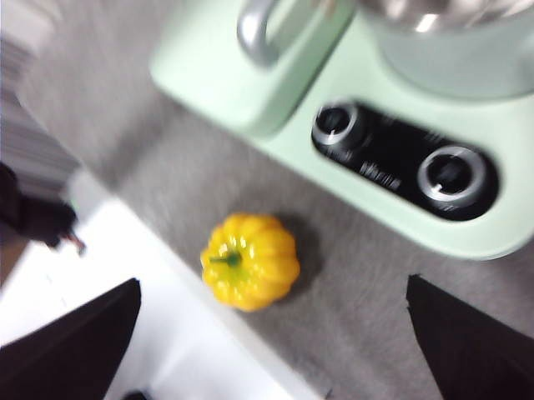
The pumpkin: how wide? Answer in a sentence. That'd be about 80 mm.
